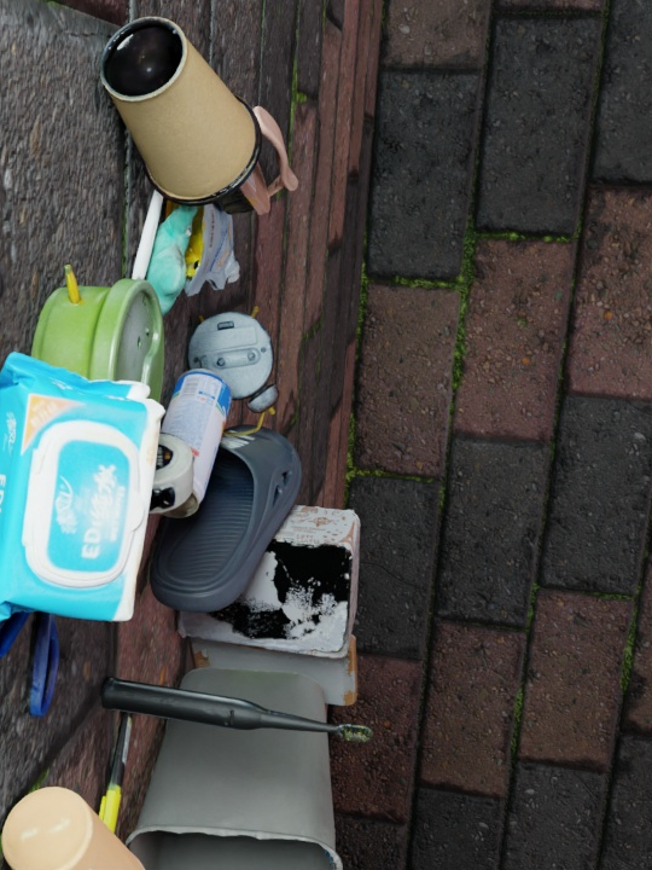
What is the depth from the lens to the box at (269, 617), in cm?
113.8
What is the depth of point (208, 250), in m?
0.98
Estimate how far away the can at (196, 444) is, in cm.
96.7
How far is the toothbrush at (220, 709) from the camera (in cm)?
86.3
